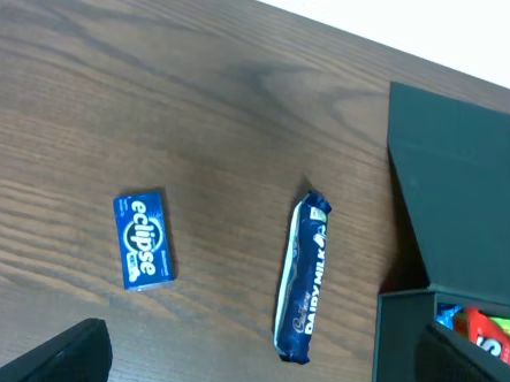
approx. length of the blue Cadbury Dairy Milk bar near (x=304, y=268): 150 mm
the blue Cadbury Dairy Milk bar near (x=304, y=268) depth from viewpoint: 325 mm
the blue Cadbury Dairy Milk bar near (x=304, y=268) real width: 37 mm
